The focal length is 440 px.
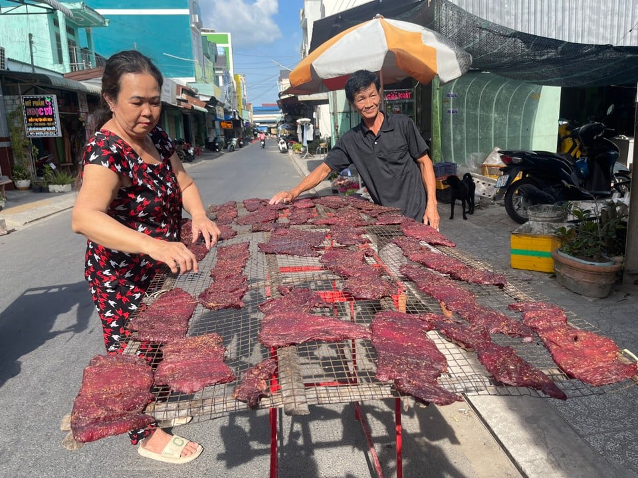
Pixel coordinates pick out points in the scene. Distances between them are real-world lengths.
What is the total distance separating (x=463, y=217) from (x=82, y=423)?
296 inches

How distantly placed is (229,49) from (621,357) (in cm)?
7920

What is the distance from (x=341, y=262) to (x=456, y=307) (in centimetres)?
78

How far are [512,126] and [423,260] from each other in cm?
1063

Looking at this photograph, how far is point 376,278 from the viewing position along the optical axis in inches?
89.9

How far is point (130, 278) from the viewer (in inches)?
93.7

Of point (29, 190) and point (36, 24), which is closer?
point (29, 190)

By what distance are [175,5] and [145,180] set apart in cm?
3845

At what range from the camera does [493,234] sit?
685 cm

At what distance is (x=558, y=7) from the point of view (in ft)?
33.8

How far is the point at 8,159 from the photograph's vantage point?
1304 centimetres

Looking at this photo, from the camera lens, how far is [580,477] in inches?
85.9

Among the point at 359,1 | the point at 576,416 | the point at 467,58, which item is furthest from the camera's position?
the point at 359,1

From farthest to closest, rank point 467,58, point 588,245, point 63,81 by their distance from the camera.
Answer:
point 63,81 → point 467,58 → point 588,245

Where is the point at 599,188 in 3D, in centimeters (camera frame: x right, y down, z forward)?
(449, -80, 705)

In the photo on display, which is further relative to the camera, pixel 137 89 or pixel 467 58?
pixel 467 58

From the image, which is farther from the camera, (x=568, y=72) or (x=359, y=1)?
(x=359, y=1)

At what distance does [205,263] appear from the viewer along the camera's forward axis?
3.66 metres

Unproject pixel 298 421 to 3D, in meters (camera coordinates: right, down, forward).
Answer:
(-0.13, 1.22, 2.92)

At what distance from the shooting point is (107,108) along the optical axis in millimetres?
2188

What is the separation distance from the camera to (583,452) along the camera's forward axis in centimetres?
233

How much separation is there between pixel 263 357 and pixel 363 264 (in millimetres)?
813

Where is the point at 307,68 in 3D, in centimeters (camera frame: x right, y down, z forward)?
(-18, -266, 687)
